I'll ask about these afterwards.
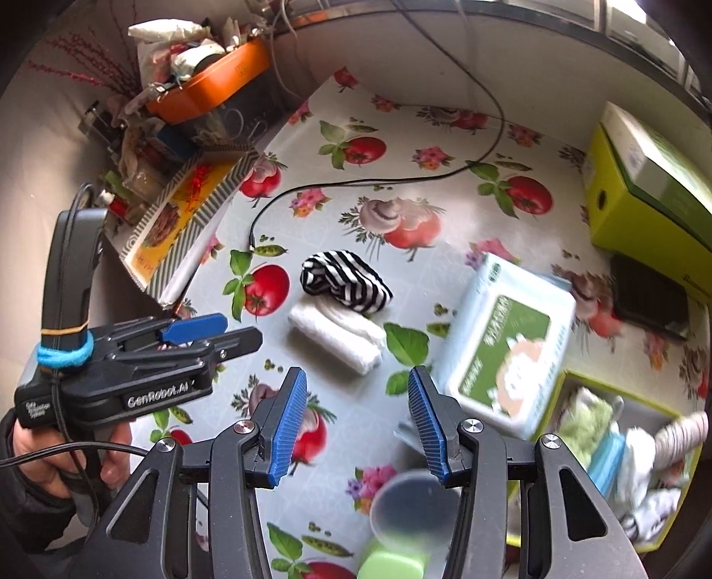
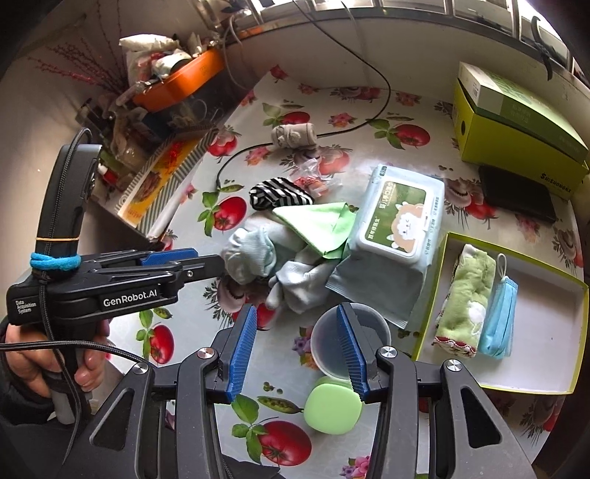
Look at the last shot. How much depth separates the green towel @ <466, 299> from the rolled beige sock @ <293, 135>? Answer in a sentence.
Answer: The front-to-back separation from the green towel @ <466, 299> back to the rolled beige sock @ <293, 135> is 18.5 centimetres.
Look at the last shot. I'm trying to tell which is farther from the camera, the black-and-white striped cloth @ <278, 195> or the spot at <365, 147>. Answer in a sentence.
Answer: Of the black-and-white striped cloth @ <278, 195> and the spot at <365, 147>, the one sitting further away is the spot at <365, 147>.
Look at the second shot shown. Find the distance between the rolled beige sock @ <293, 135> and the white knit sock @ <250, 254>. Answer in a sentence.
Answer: In the real scene, the rolled beige sock @ <293, 135> and the white knit sock @ <250, 254> are separated by 22.2 centimetres, point to point.
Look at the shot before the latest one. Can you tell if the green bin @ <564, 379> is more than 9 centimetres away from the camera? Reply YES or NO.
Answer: YES
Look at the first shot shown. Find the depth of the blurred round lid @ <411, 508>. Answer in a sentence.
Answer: The blurred round lid @ <411, 508> is at a depth of 14.8 centimetres.
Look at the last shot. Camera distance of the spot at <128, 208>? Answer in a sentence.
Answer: The distance from the camera to the spot at <128, 208> is 52.8 centimetres.
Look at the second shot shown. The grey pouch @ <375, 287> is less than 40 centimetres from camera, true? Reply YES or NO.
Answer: YES
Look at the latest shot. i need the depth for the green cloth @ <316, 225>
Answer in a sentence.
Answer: From where the picture was taken, the green cloth @ <316, 225> is about 24.7 centimetres away.
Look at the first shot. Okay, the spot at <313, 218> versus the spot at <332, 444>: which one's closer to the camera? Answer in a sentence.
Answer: Depth-wise, of the spot at <313, 218> and the spot at <332, 444>, the nearer is the spot at <332, 444>.
